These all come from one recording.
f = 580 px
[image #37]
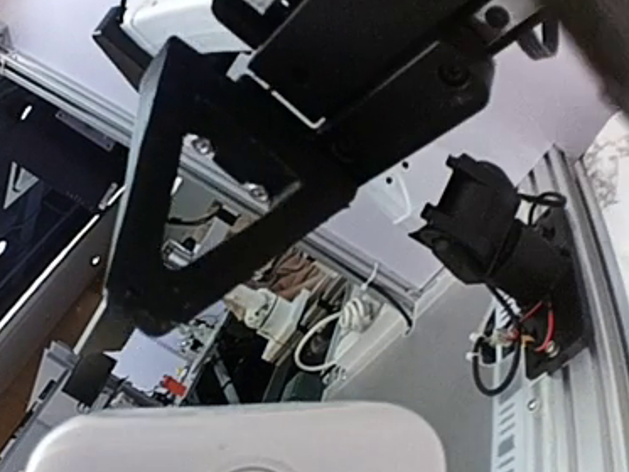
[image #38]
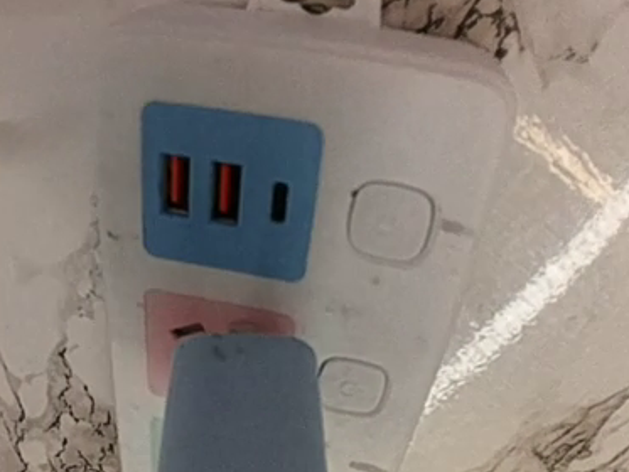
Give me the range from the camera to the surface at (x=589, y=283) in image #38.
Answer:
Maybe 141 mm.
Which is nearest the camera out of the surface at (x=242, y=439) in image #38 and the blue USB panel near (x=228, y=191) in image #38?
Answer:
The surface at (x=242, y=439) in image #38 is closer.
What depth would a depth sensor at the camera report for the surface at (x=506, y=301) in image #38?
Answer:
About 147 mm.
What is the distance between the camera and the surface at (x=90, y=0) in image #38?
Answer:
Around 122 mm.
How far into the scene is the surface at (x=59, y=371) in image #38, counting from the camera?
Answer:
The camera is 185 mm from the surface at (x=59, y=371) in image #38.
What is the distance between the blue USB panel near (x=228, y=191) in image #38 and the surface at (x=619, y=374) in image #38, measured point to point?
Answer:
It's about 125 mm.
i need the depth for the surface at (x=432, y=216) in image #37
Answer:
About 448 mm.
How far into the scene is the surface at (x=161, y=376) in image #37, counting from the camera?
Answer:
Around 3355 mm.
